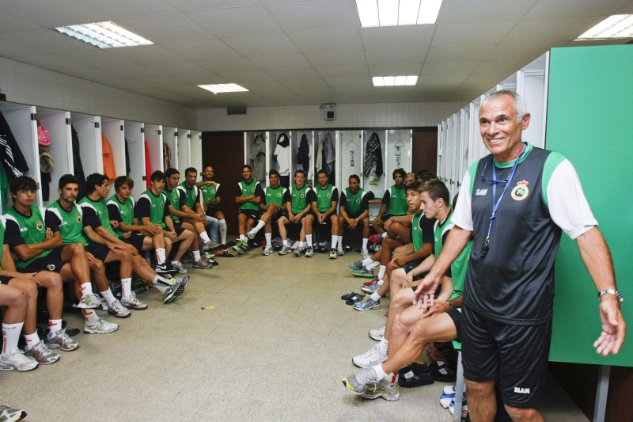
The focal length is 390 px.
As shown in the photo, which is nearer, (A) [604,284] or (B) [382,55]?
(A) [604,284]

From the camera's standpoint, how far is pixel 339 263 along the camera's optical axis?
5281 mm

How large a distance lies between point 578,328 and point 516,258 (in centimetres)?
79

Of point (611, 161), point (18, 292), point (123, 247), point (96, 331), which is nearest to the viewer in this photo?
point (611, 161)

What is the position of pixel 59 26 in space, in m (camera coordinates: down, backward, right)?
(-1.53, -3.27, -2.13)

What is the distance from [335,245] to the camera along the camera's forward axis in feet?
18.6

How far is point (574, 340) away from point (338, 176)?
17.7ft

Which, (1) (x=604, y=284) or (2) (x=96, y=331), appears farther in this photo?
(2) (x=96, y=331)

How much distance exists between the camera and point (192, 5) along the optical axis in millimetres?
2838

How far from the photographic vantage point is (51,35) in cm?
347

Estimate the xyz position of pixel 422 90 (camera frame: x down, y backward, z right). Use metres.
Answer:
(-1.83, -6.00, 1.61)

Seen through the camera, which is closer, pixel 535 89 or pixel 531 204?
pixel 531 204

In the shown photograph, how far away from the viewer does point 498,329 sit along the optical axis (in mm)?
1354

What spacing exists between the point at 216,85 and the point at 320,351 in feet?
14.3

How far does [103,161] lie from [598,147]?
4.86 meters

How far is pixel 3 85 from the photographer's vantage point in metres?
4.20

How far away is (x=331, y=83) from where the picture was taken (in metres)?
5.48

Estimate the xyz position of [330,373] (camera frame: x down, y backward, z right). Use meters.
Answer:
(0.98, -2.39, 0.08)

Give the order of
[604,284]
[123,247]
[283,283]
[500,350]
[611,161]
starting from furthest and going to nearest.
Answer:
[283,283] > [123,247] > [611,161] > [500,350] > [604,284]

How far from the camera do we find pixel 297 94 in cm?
632

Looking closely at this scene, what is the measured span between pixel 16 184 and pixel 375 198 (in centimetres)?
540

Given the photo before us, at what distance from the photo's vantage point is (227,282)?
433cm

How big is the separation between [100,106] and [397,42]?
425cm
